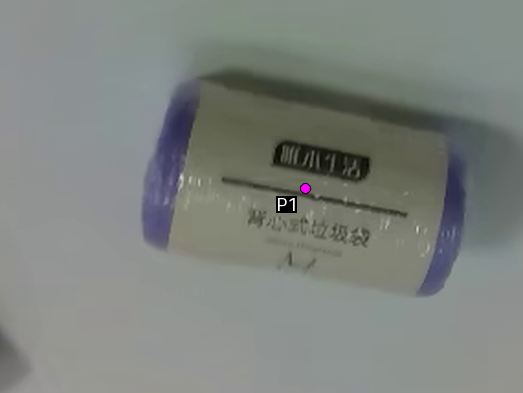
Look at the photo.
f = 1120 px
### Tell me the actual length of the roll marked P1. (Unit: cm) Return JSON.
{"result_cm": 11.4}

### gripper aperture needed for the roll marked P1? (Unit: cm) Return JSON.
{"result_cm": 6.3}

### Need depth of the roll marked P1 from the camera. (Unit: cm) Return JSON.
{"result_cm": 40.0}

